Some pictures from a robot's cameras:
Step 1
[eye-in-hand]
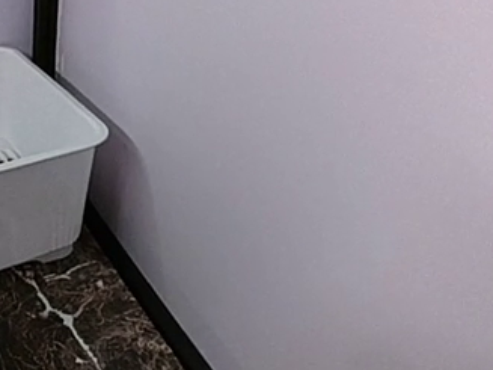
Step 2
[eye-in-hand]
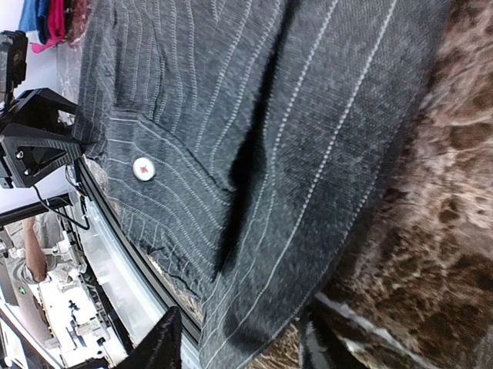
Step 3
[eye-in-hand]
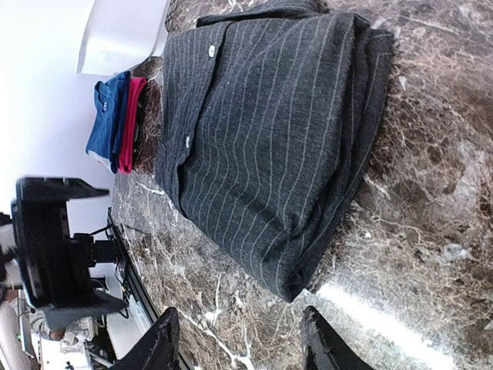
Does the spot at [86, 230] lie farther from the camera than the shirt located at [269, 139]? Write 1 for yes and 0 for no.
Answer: 1
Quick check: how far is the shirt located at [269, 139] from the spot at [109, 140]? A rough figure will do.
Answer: approx 19 inches
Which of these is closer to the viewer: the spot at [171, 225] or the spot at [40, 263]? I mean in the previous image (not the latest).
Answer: It looks like the spot at [171, 225] is nearer.
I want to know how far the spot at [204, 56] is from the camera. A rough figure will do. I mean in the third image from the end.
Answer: That's 18 inches.
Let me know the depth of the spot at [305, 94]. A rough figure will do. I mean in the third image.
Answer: Close to 5 inches.
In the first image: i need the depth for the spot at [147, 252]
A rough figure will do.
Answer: It's 24 inches away.
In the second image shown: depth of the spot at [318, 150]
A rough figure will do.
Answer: It's about 2 inches away.
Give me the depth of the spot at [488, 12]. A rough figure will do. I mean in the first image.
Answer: I'd estimate 10 inches.
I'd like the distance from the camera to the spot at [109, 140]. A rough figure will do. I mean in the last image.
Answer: Roughly 20 inches.
